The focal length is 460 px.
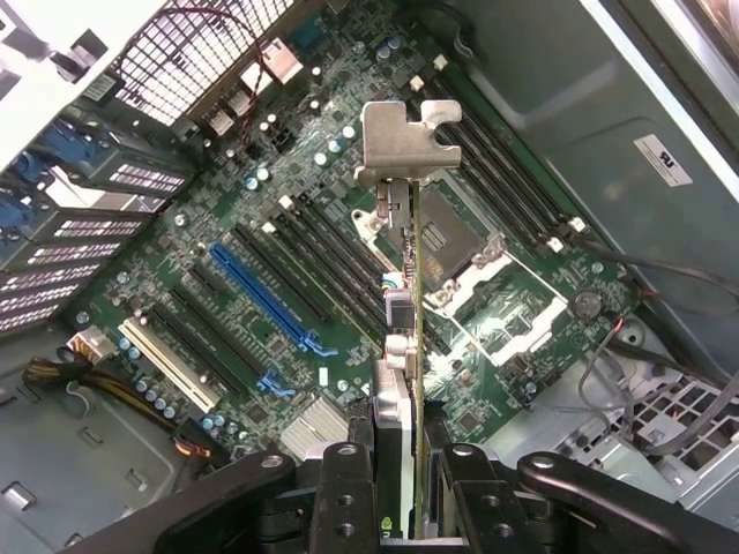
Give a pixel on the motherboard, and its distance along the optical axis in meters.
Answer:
(231,208), 0.316 meters

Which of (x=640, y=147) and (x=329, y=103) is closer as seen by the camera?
(x=640, y=147)

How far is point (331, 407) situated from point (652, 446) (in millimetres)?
212

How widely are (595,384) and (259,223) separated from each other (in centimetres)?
28.4

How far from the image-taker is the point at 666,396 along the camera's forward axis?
336mm

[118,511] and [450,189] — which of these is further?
[450,189]

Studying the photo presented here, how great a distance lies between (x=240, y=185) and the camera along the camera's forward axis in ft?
1.031

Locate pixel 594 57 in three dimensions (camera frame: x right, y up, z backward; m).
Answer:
(0.101, 0.101, -0.201)

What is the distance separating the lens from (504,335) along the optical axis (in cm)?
33.3

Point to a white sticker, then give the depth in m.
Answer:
(661, 158), 0.215 m

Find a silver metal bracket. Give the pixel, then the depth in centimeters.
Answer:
[402, 139], 12.8 centimeters

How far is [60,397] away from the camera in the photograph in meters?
0.277

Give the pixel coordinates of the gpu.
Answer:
[400, 399]

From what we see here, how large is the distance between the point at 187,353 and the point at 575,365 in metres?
0.286

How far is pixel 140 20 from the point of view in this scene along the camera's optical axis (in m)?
0.161

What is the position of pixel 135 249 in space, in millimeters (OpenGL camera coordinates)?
(-164, 23, -318)

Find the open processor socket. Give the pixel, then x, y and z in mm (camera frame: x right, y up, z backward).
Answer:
(467, 267), at (70, 11, -323)

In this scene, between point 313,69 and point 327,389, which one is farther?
point 327,389

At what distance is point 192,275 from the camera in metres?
0.315

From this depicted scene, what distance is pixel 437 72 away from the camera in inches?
11.71

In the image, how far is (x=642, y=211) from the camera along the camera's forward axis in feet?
0.860

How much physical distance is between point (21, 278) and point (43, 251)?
0.021 meters
